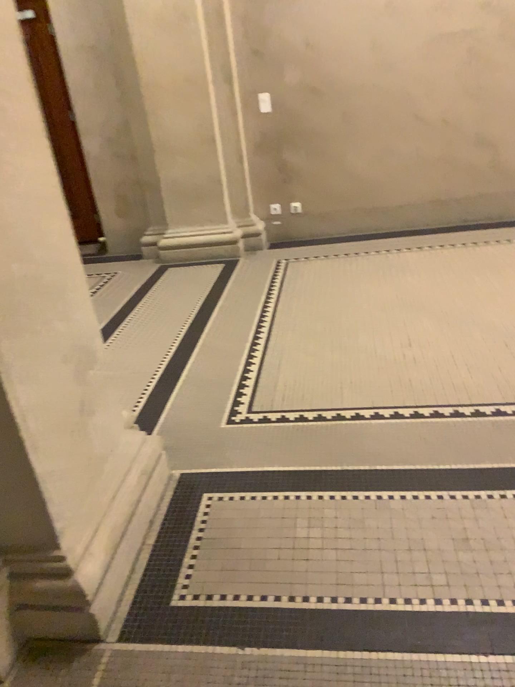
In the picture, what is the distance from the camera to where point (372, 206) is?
4945 mm

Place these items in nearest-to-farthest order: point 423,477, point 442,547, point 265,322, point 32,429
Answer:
1. point 32,429
2. point 442,547
3. point 423,477
4. point 265,322

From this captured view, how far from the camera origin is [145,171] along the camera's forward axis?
490 cm

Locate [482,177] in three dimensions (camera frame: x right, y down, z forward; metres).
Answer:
(1.88, -1.32, 4.71)

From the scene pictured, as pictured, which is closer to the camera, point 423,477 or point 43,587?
point 43,587

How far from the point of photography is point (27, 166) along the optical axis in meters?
1.50

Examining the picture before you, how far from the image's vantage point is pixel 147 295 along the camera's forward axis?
4.12 metres

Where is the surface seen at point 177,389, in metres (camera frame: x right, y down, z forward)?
(-0.39, 0.26, 2.77)

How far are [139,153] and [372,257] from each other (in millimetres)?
2176

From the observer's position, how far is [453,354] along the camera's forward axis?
276 cm

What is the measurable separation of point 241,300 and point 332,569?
92.1 inches

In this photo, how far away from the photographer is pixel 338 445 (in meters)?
2.21

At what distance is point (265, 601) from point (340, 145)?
4.01 meters

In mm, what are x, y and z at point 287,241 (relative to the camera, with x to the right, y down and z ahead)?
(264, -810, 4871)

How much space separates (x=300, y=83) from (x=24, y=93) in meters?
3.59

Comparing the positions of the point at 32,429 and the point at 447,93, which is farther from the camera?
the point at 447,93

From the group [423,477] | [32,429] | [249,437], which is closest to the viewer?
[32,429]

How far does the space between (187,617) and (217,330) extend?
1994 millimetres

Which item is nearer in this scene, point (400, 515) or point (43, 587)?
point (43, 587)

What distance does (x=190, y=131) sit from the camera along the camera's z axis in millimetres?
4562

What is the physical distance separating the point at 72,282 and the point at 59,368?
0.27 meters

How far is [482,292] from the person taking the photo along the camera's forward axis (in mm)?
3426

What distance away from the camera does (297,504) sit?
1933 millimetres
